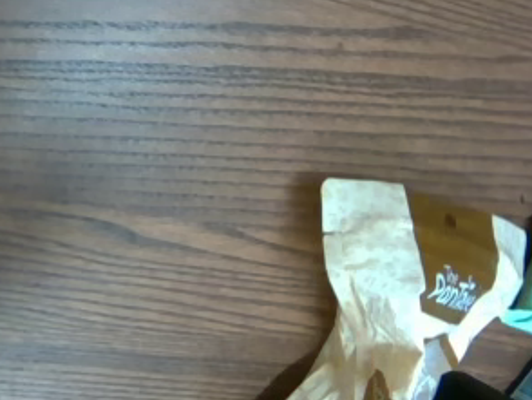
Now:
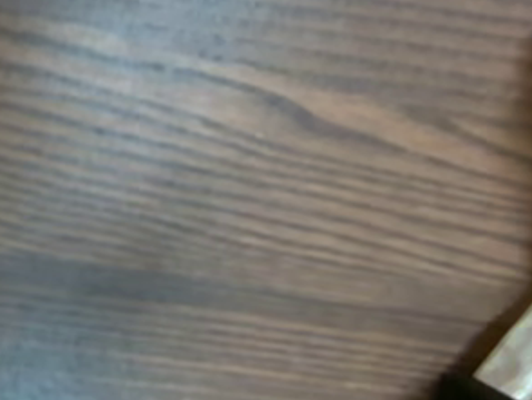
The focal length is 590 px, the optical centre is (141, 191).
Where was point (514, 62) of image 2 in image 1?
[283, 187]
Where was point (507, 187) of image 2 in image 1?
[285, 271]
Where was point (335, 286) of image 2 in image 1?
[161, 345]
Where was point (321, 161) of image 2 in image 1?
[144, 263]
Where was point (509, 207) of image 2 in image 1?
[288, 284]
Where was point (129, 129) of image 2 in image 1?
[6, 251]
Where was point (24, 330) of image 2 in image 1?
out of view
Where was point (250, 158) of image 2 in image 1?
[93, 264]
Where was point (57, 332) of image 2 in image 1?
out of view
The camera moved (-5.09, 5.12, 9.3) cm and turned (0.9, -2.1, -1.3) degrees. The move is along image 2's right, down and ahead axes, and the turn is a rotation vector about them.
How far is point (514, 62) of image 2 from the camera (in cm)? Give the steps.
In image 1: (283, 187)
Lens distortion: too large to triangulate
Estimated depth ~ 21.2 cm
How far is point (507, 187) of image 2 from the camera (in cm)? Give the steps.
In image 1: (285, 271)
Lens distortion: small
With the camera's turn undone = (285, 271) rotated by (-0.9, 2.1, 1.3) degrees = (307, 285)
Disparity in x = 307 - 507 = -200 px
Pixels from centre = 307 - 141 = 166 px
Depth = (focal length * move right - pixels from centre * move ahead) / disparity = (590 * (-5.09) - 166 * 9.3) / (-200) = (-3003.1 - 1543.8) / (-200) = -4546.9 / (-200) = 22.7 cm
